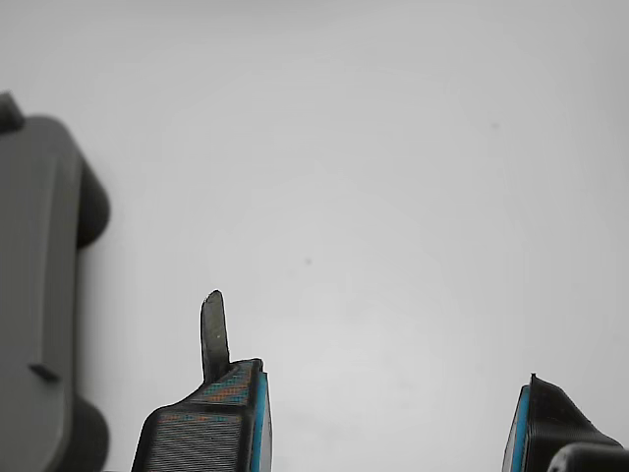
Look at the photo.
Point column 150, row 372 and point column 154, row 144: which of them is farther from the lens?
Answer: Point column 154, row 144.
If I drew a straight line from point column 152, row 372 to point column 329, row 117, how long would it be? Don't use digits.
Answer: Fifteen centimetres.
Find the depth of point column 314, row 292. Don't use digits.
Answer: Thirty centimetres.
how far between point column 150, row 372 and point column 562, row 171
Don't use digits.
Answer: Twenty-two centimetres.
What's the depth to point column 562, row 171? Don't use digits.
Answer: Thirty-two centimetres.
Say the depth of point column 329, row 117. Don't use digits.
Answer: Thirty-four centimetres.
